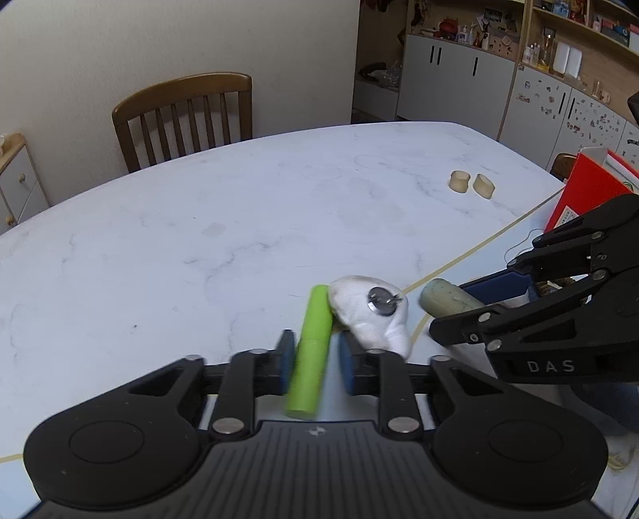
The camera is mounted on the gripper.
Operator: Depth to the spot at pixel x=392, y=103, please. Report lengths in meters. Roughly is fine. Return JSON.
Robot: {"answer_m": 2.39}
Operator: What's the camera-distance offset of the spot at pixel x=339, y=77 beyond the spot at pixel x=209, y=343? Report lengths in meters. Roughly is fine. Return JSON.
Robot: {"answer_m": 0.91}
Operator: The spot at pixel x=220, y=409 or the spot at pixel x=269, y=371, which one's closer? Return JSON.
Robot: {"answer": "spot at pixel x=220, y=409"}
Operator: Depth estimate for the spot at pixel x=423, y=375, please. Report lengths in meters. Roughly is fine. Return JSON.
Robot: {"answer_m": 0.09}
